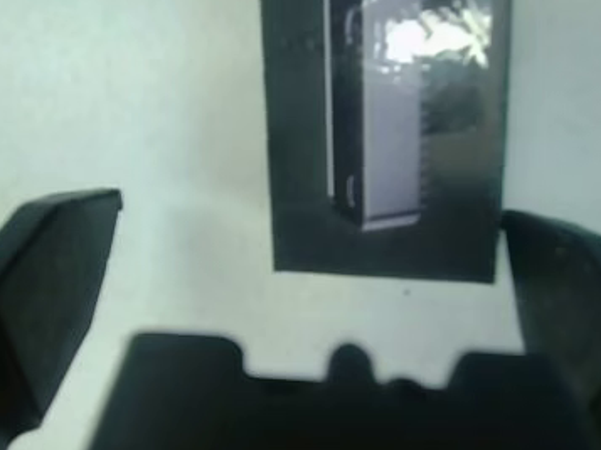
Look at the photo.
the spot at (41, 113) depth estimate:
142 mm
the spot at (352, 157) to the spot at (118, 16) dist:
76 mm
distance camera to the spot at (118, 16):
140 mm
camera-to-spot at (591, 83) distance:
147 mm
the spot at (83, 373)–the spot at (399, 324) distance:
99 mm
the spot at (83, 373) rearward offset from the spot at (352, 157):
28 mm
